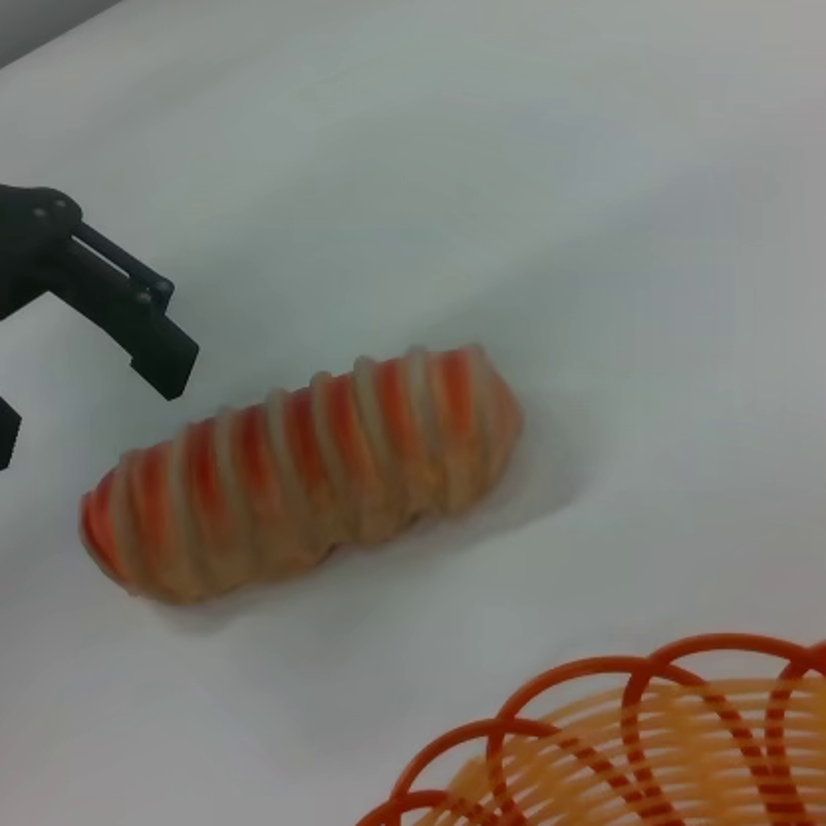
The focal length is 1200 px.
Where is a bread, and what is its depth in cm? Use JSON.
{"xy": [306, 463], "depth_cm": 37.1}
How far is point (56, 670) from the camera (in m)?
0.389
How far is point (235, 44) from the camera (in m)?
0.724
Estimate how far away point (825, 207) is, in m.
0.426
